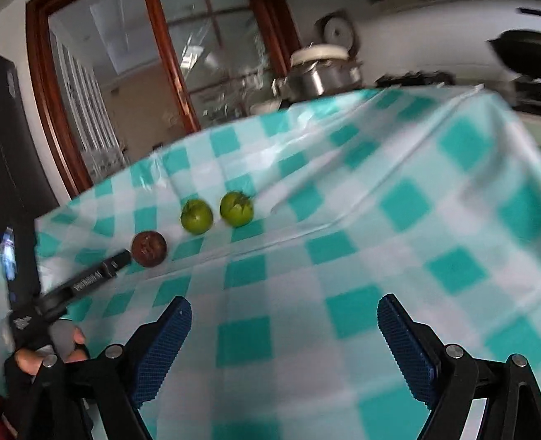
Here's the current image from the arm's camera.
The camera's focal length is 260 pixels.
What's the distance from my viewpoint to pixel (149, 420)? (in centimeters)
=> roughly 15.9 centimeters
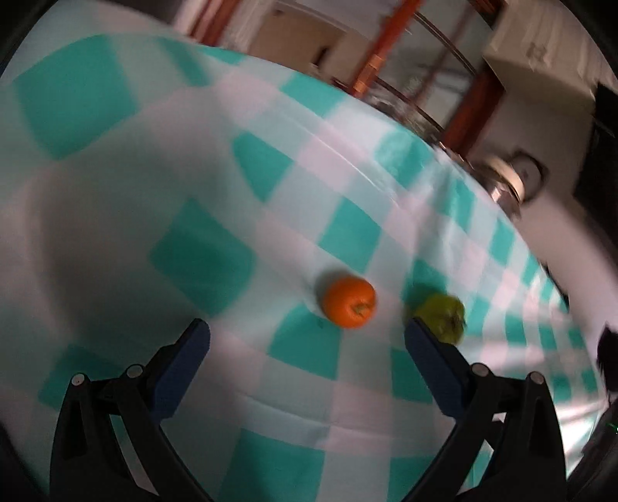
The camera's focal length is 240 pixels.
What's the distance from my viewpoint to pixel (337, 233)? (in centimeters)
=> roughly 22.4 centimeters
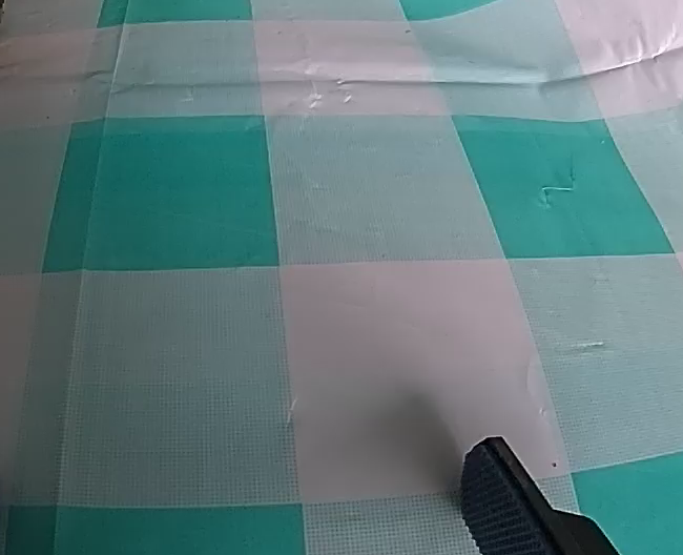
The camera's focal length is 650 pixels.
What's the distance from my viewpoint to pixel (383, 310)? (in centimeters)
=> roughly 14.7 centimeters
